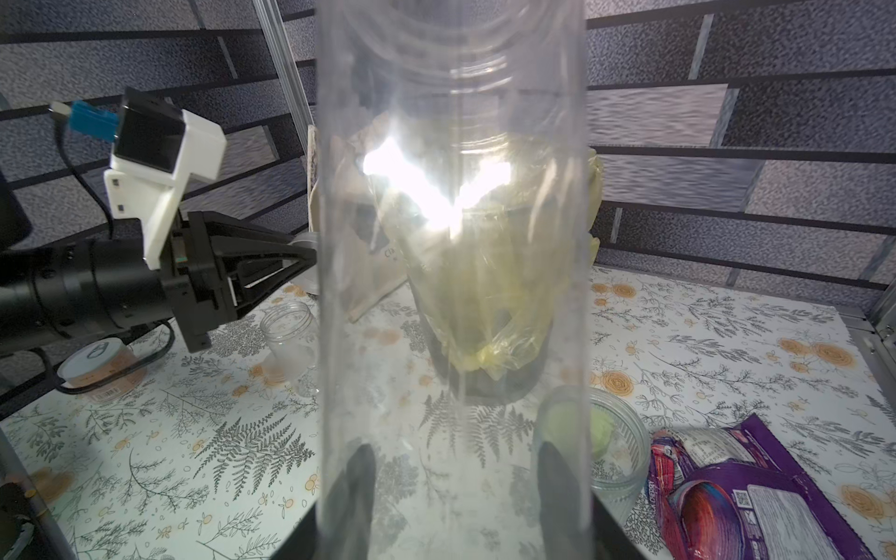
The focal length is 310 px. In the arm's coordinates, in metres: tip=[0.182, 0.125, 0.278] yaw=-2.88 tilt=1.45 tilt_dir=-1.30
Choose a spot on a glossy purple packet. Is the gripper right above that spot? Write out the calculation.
Glossy purple packet: at (756, 494)
Where the gripper would land: (454, 461)
Error right in the picture ≈ 0.251 m
Error up in the picture ≈ 0.085 m, after correcting for the viewing angle (in raw pixels, the point is below the landing spot)
Picture right, in the arm's axes = (cos(yaw), sin(yaw)) = (cos(-2.88), sin(-2.88)) = (-0.966, -0.259)
Picture up, in the arm's axes = (-sin(yaw), cos(yaw)) = (0.259, -0.966)
Move = error right × picture right + error up × picture up = 0.251 × (-0.966, -0.259) + 0.085 × (0.259, -0.966) = (-0.220, -0.147) m
New position = tip + move = (0.182, 0.125) + (-0.220, -0.147) = (-0.038, -0.022) m
Length of the move = √((-0.220)² + (-0.147)²) = 0.265 m
Lined up (within 0.02 m)? 0.265 ≥ 0.02, so no
